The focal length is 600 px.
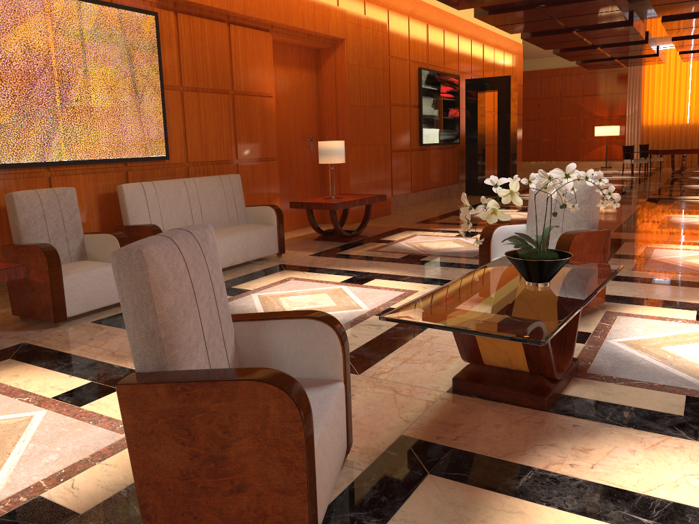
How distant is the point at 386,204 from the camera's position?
1020cm

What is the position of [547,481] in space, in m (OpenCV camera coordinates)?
(0.72, 0.89, 2.21)

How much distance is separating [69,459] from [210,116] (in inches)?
192

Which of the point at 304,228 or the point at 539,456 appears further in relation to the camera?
the point at 304,228

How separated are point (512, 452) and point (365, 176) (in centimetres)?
735

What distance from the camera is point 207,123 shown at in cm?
674

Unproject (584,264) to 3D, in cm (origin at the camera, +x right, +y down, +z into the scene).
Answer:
(139, 16, 356)

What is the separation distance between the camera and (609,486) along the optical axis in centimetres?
216

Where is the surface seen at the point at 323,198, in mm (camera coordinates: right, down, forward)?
(-335, -519, 7917)

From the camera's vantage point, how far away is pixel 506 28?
1153cm

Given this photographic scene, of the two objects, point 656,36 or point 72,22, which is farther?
point 656,36

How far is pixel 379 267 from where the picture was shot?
6032 millimetres

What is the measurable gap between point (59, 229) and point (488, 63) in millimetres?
12157

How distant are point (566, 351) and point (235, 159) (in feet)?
16.4

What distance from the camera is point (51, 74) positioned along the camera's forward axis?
16.7 ft

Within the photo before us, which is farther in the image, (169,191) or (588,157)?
(588,157)

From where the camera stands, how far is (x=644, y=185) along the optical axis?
14.4 metres

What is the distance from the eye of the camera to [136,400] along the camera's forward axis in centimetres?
176

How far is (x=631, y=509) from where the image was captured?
6.66 ft

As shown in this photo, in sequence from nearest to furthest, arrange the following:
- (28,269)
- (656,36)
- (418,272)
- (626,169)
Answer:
(28,269), (418,272), (656,36), (626,169)

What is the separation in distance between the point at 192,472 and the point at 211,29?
19.3 feet

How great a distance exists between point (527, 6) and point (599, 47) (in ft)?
19.0

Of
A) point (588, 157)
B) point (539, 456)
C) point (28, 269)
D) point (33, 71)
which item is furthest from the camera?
point (588, 157)
